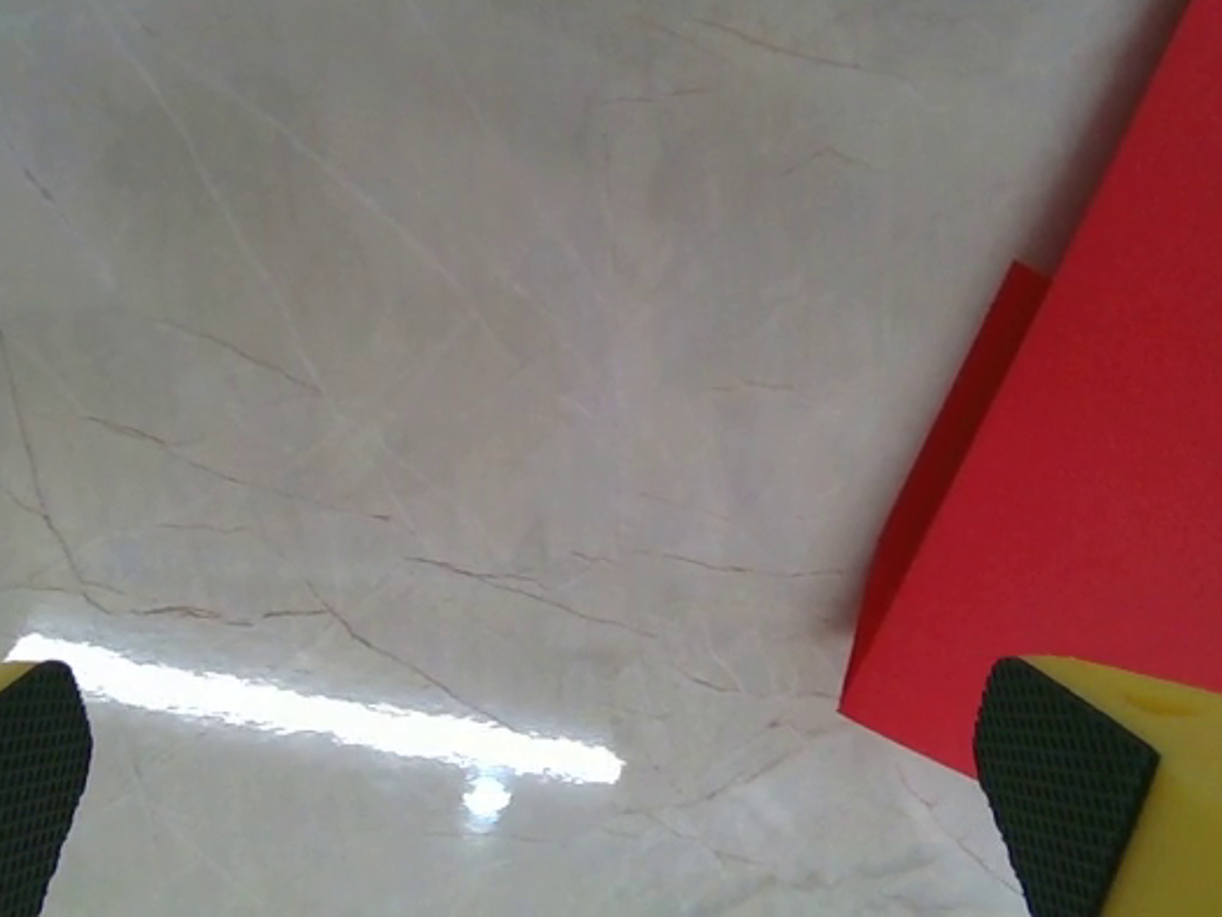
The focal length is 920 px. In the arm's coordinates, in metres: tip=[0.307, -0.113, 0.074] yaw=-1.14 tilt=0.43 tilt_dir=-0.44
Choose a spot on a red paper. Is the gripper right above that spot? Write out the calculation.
Red paper: at (1106, 526)
Going straight down, the gripper lands at: (404, 518)
Error right in the picture ≈ 0.133 m
Error up in the picture ≈ -0.013 m
Picture right, in the arm's axes = (cos(yaw), sin(yaw)) = (cos(-1.14), sin(-1.14)) = (0.418, -0.909)
Picture up, in the arm's axes = (-sin(yaw), cos(yaw)) = (0.909, 0.418)
Move = error right * picture right + error up * picture up = 0.133 * (0.418, -0.909) + (-0.013) * (0.909, 0.418) = (0.044, -0.126) m
New position = tip + move = (0.307, -0.113) + (0.044, -0.126) = (0.351, -0.239) m
Length of the move = sqrt(0.044^2 + (-0.126)^2) = 0.133 m
Lined up (within 0.02 m)? 0.133 >= 0.02, so no
